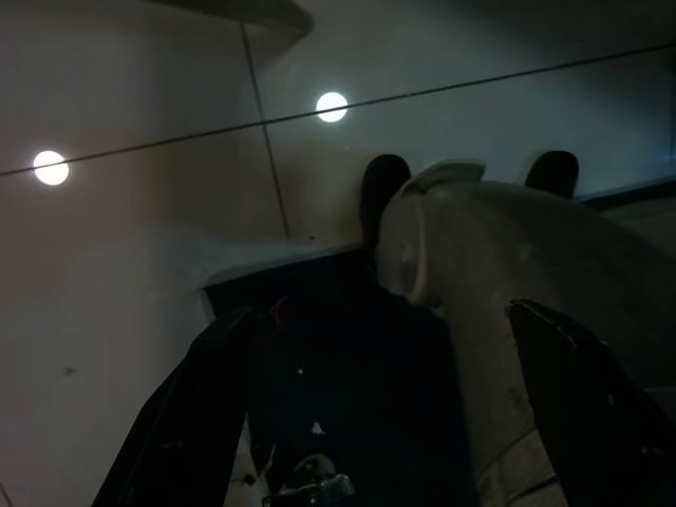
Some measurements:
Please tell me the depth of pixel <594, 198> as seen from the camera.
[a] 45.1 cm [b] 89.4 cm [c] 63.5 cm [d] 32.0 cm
c
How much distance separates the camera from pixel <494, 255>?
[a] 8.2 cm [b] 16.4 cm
b
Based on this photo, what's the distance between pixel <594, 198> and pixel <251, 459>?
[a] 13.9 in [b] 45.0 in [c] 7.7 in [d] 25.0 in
d
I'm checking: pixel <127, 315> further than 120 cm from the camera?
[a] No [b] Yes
a
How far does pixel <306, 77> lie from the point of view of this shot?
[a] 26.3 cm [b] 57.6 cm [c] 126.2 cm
b
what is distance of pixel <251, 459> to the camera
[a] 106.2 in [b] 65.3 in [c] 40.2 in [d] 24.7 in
d
